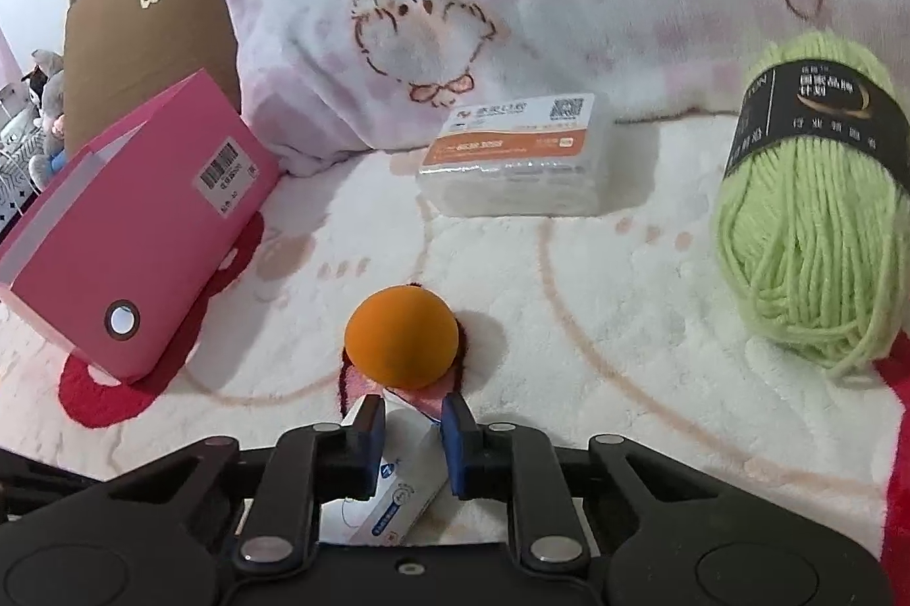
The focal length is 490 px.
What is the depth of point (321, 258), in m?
0.276
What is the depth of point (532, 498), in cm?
7.0
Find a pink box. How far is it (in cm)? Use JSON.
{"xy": [105, 264], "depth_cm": 25.7}
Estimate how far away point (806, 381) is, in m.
0.114
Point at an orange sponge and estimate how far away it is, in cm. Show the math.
Location: (401, 335)
Edges: (356, 309), (450, 365)
Apparent size = √((450 - 356)² + (365 - 309)²) = 109 px
Actual size ≈ 4.2 cm
Depth = focal length × actual size / apparent size = 490 × 4.2 / 109 = 18.9 cm
